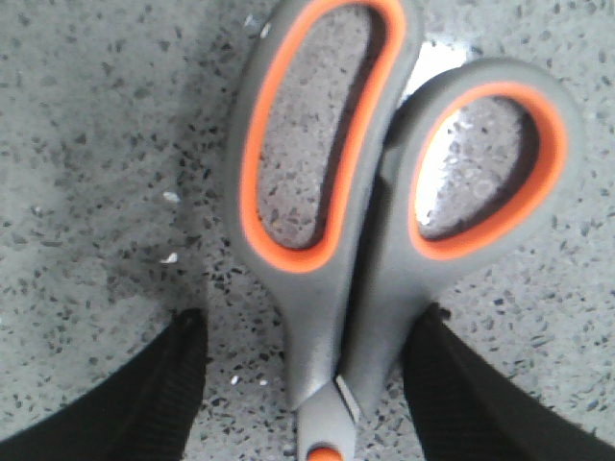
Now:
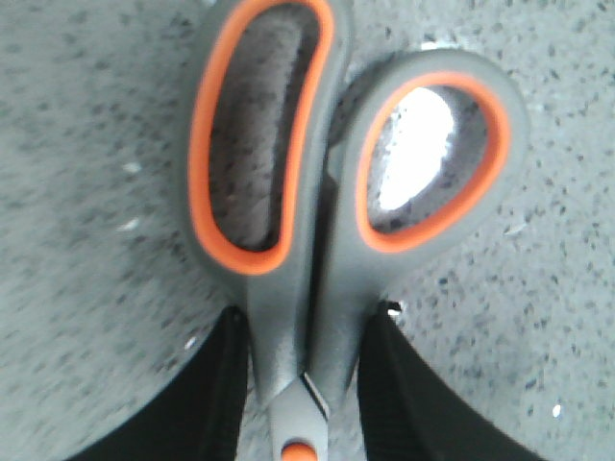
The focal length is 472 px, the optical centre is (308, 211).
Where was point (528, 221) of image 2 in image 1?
[584, 235]
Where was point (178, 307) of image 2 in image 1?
[222, 338]
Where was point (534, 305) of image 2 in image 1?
[594, 322]
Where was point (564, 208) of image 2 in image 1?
out of view
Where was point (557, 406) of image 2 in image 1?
out of view
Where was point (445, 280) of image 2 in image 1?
[500, 299]
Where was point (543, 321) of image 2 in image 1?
[604, 338]
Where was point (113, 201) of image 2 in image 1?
[154, 230]
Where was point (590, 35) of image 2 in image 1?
out of view
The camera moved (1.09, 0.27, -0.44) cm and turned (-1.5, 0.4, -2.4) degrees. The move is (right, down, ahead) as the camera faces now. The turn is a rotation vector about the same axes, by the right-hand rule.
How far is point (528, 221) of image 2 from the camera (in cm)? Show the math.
Match in image 1: (584, 235)
Lens distortion: small
Corrected for the turn = (584, 235) rotated by (1.5, -0.4, 2.4) degrees = (578, 234)
Disparity in x = 578 - 528 = 50 px
Pixels from centre = 578 - 308 = 270 px
Depth = (focal length * move right - pixels from centre * move ahead) / disparity = (472 * 1.09 - 270 * (-0.44)) / 50 = (514.48 - (-118.8)) / 50 = 633.28 / 50 = 12.7 cm
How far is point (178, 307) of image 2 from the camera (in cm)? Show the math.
Match in image 1: (222, 338)
Lens distortion: small
Corrected for the turn = (222, 338) rotated by (1.5, -0.4, 2.4) degrees = (214, 321)
Disparity in x = 214 - 178 = 36 px
Pixels from centre = 214 - 308 = -94 px
Depth = (focal length * move right - pixels from centre * move ahead) / disparity = (472 * 1.09 - (-94) * (-0.44)) / 36 = (514.48 - 41.36) / 36 = 473.12 / 36 = 13.1 cm
